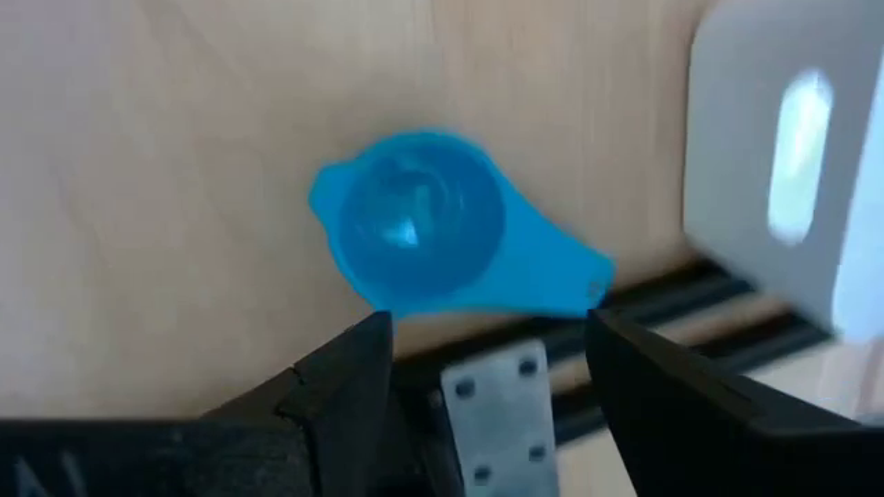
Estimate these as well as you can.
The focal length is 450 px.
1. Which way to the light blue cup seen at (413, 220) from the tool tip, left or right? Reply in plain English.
The light blue cup seen at (413, 220)? left.
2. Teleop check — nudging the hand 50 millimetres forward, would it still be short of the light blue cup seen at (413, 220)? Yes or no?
Yes.
